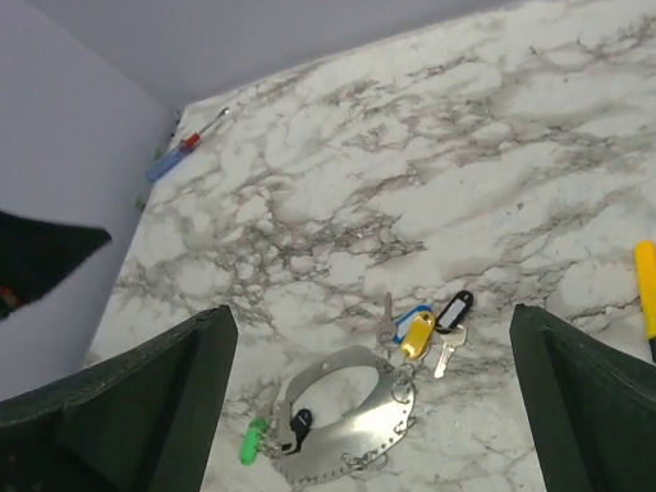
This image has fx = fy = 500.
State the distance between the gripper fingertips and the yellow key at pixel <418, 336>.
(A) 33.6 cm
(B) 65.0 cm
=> (A) 33.6 cm
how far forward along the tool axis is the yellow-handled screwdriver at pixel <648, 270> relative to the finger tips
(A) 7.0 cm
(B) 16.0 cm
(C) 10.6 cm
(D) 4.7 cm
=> (B) 16.0 cm
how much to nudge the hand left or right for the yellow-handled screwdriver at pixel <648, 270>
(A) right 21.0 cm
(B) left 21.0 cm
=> (A) right 21.0 cm
